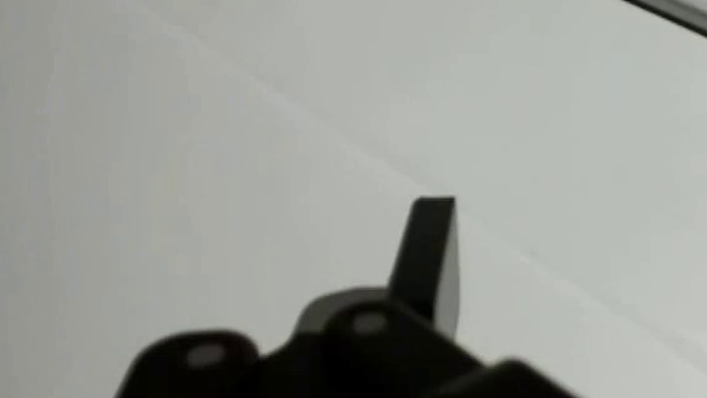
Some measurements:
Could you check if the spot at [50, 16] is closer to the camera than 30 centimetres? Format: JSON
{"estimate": false}
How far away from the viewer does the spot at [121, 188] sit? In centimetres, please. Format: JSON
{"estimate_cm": 63.6}
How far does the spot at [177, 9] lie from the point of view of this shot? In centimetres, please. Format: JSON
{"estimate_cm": 59.4}
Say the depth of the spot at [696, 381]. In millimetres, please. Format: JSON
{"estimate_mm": 398}
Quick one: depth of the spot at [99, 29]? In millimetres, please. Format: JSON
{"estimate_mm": 642}
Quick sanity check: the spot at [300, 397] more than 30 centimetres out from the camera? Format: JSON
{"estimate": false}
